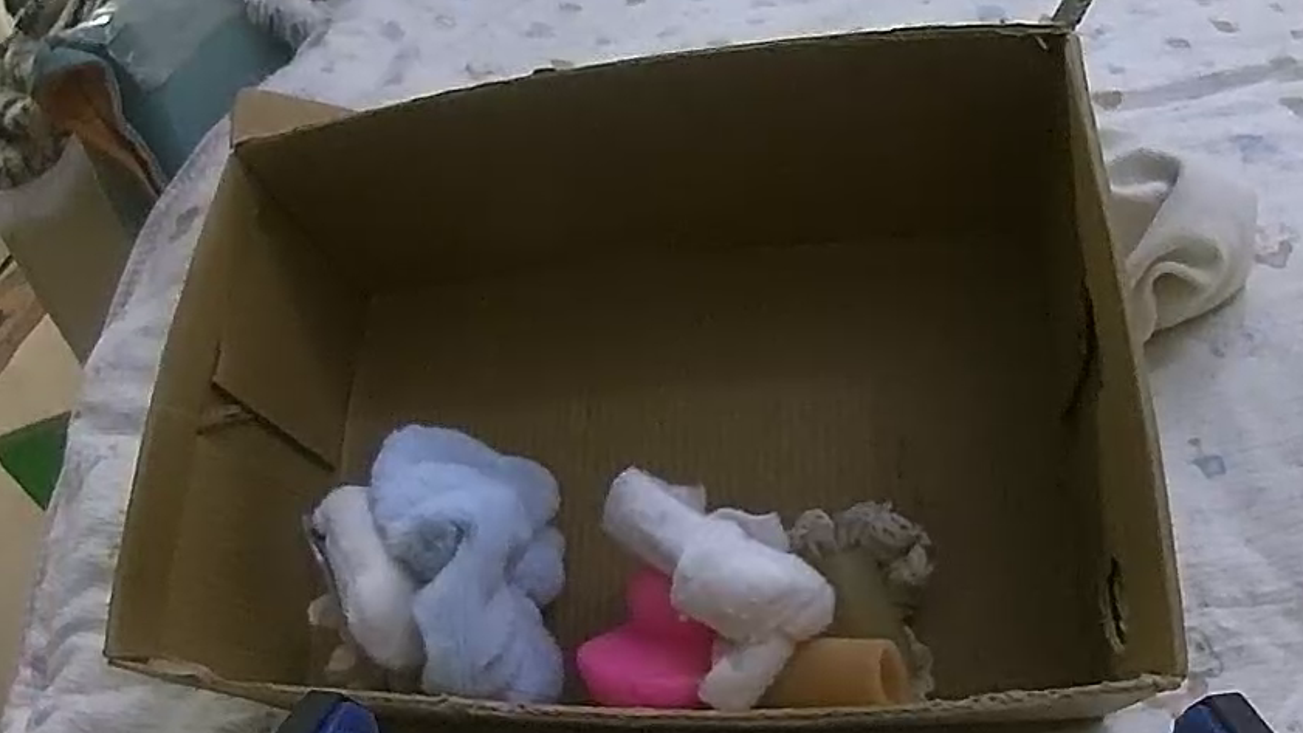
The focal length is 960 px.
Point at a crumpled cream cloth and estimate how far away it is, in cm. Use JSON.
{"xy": [1187, 251], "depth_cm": 33.1}
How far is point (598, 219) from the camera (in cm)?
33.4
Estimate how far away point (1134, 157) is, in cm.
35.9
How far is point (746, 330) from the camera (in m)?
0.342
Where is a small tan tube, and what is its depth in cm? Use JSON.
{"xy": [846, 677], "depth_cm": 24.2}
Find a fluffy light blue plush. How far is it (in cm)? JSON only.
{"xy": [467, 585], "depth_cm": 23.7}
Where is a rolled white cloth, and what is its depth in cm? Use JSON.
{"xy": [730, 569], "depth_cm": 24.6}
